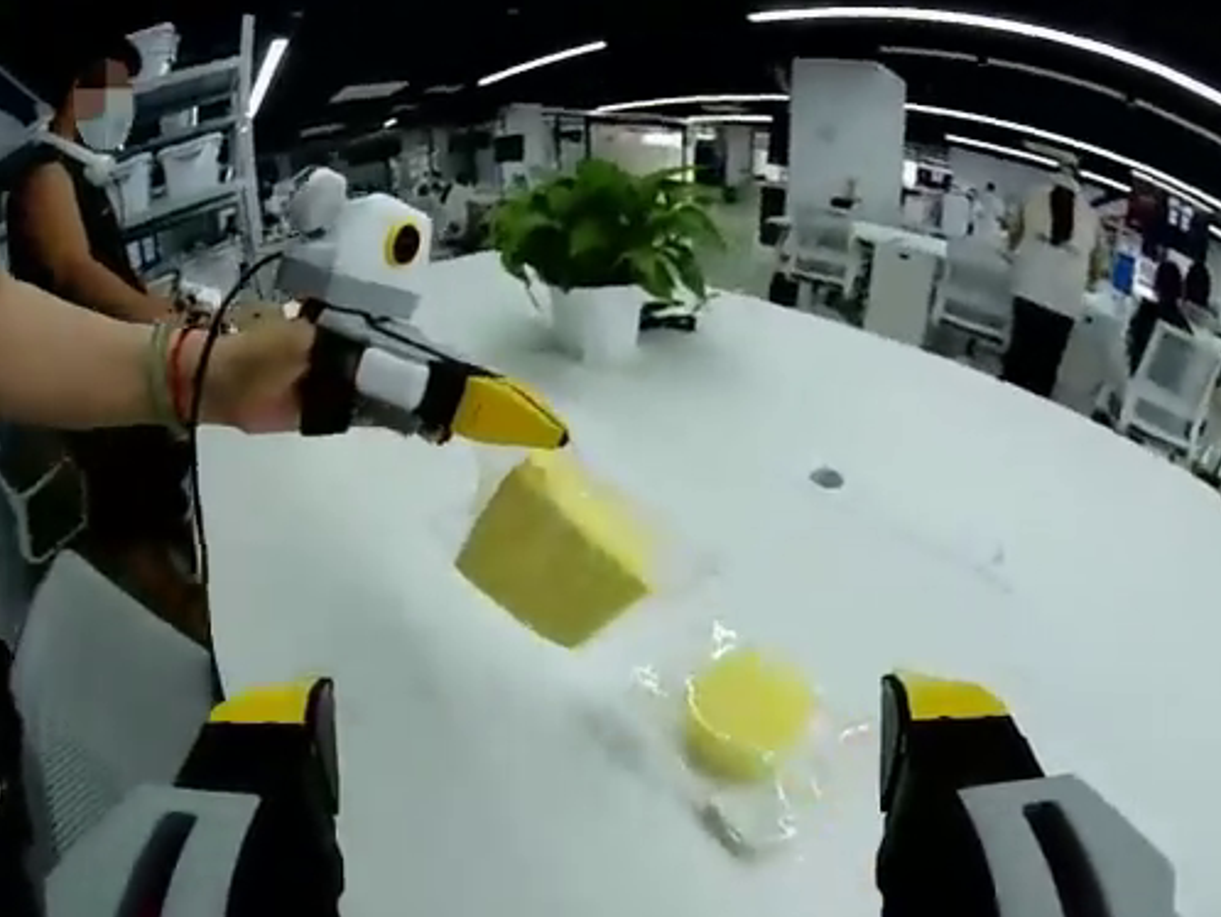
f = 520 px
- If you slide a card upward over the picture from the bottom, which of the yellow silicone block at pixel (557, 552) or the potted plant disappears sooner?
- the yellow silicone block
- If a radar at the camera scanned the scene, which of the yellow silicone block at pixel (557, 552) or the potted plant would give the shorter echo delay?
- the yellow silicone block
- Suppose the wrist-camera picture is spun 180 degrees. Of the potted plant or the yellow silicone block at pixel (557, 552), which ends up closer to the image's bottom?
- the potted plant
